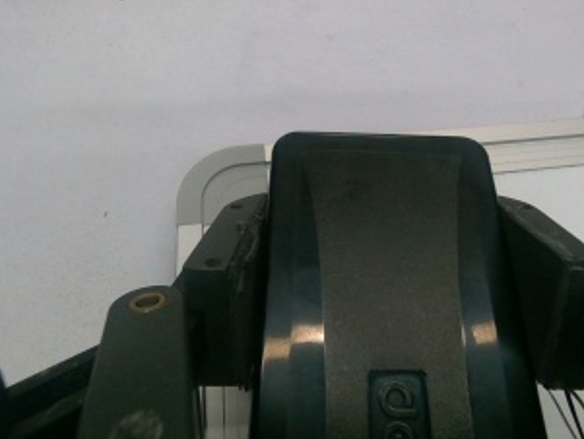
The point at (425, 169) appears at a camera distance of 8.8 centimetres.
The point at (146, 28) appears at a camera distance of 17.6 centimetres.
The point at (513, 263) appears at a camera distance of 7.9 centimetres.
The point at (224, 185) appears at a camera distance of 12.2 centimetres.
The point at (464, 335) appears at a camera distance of 6.9 centimetres.
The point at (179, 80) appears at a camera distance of 16.1 centimetres.
